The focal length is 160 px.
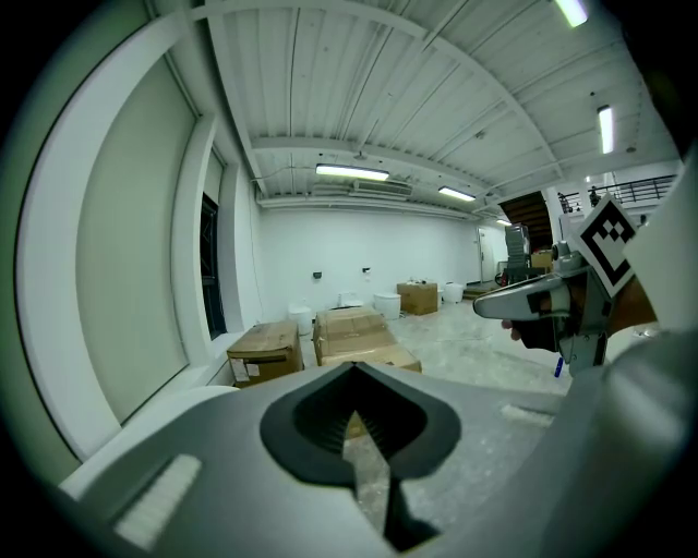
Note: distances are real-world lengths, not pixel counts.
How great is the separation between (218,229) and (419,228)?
13.488 ft

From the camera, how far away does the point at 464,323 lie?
7.921 feet

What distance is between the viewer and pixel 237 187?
5.335 feet

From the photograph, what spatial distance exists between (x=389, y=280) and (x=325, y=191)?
231.4 cm

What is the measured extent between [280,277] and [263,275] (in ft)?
1.085

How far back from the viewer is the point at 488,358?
1.342 metres

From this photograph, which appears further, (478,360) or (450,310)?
(450,310)

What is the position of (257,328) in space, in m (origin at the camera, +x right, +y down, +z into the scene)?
(-0.867, 0.424, 1.412)

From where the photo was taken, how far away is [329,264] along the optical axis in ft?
10.771

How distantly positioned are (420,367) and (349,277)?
266.9 cm

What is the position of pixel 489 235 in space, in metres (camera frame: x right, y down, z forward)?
(5.149, -1.774, 4.977)

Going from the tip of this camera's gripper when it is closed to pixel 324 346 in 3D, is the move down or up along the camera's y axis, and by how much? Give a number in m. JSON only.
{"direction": "down", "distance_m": 0.366}

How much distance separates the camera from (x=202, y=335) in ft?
2.911

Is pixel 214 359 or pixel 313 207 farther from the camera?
pixel 313 207

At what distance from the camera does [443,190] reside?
2626mm

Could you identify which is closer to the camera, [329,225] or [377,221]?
[329,225]

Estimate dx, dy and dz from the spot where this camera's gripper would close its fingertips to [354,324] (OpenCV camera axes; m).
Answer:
(0.027, 0.253, 1.114)

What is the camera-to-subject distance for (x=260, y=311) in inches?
92.75

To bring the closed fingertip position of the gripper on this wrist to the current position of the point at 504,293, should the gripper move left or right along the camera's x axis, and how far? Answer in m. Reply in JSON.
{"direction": "right", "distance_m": 0.159}

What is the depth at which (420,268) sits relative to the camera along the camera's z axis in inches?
155.63

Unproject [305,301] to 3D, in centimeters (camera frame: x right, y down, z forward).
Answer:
(-83.7, 33.7, 305.3)

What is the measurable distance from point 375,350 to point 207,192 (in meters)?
2.150

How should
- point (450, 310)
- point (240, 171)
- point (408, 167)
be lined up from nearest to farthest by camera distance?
point (240, 171) → point (408, 167) → point (450, 310)

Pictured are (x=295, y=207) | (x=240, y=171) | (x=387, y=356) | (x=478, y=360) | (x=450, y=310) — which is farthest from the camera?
(x=450, y=310)

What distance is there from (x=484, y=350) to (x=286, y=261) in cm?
334.2

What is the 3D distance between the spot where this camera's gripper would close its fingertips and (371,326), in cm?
115.4

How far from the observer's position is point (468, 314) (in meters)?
2.805
